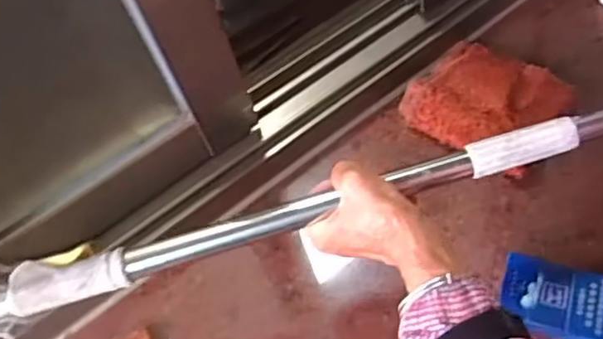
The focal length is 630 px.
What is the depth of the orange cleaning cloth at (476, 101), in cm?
64.8
